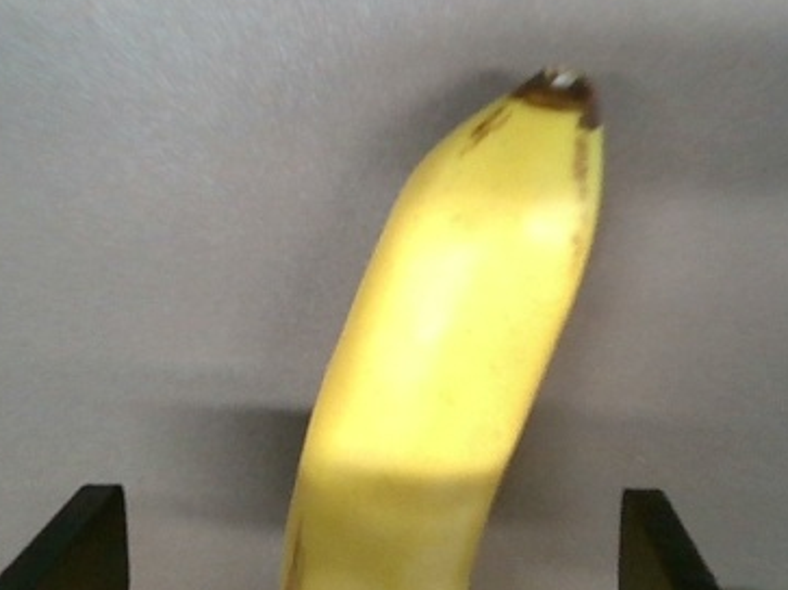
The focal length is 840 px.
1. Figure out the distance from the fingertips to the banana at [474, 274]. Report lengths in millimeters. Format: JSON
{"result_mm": 64}
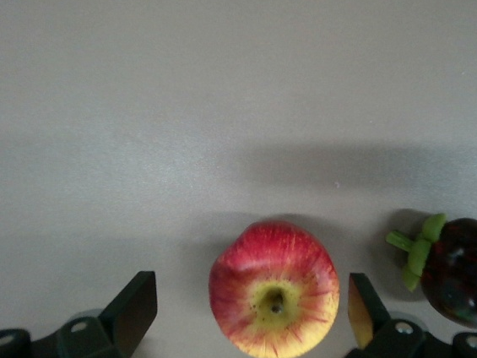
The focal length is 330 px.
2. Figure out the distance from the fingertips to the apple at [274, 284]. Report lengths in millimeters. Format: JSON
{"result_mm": 12}
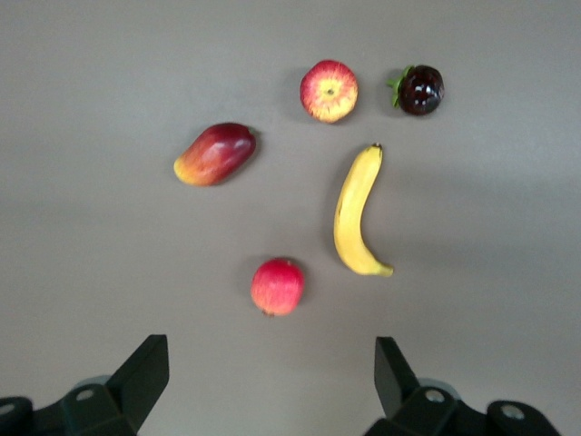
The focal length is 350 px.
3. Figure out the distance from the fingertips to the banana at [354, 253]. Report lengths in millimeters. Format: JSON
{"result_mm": 349}
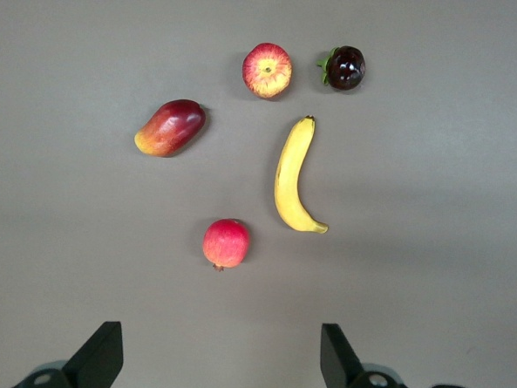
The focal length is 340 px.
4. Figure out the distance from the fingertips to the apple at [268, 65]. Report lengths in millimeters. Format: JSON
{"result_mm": 421}
